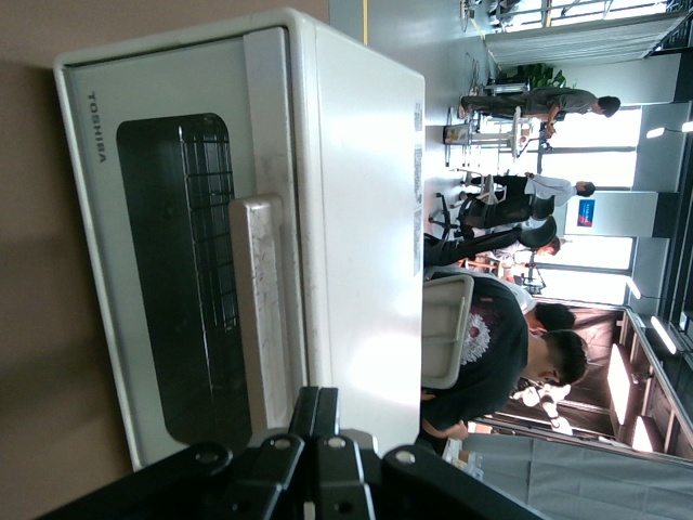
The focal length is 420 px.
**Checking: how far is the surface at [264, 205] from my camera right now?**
About 7.6 in.

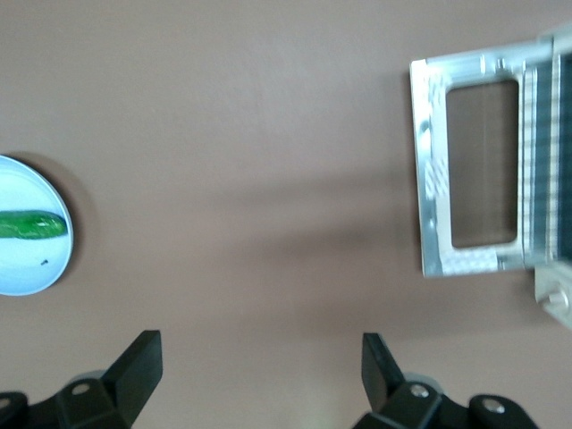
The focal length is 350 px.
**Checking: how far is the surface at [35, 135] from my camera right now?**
About 20.4 in.

